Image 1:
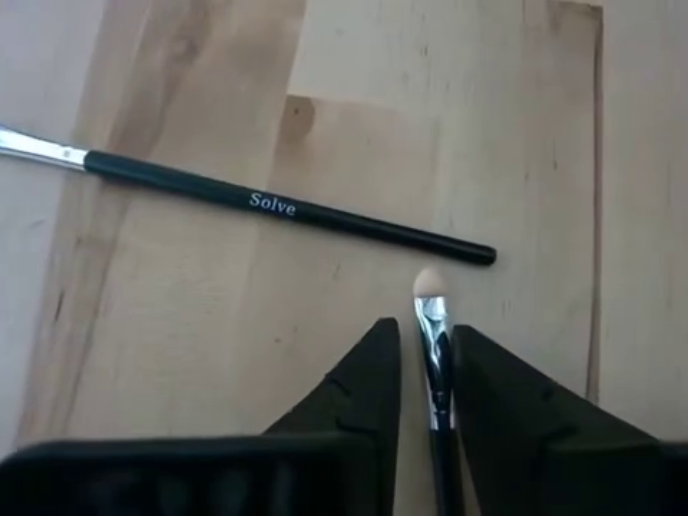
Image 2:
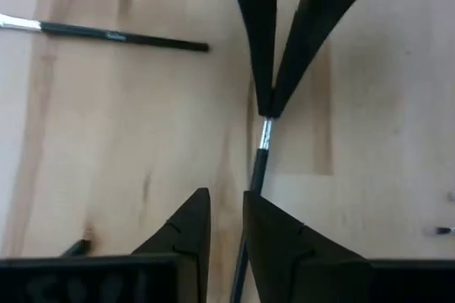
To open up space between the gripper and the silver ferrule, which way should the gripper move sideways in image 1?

Right

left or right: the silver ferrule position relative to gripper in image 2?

Left

